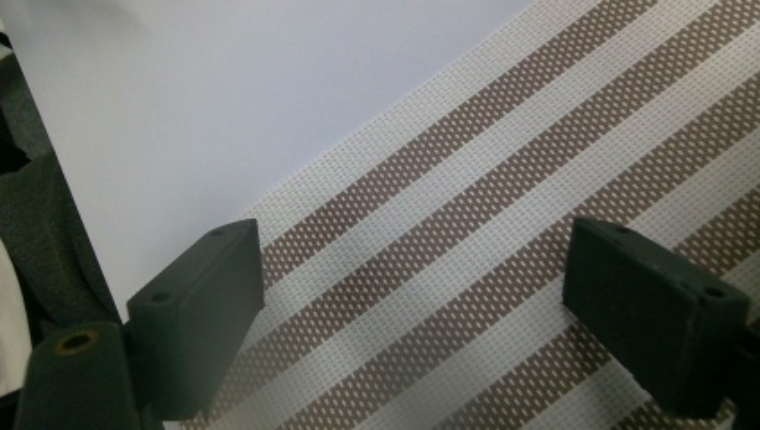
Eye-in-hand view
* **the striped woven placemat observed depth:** 11.1 centimetres
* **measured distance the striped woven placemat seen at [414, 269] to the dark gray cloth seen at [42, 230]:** 26.9 centimetres
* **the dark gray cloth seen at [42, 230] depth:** 25.1 centimetres
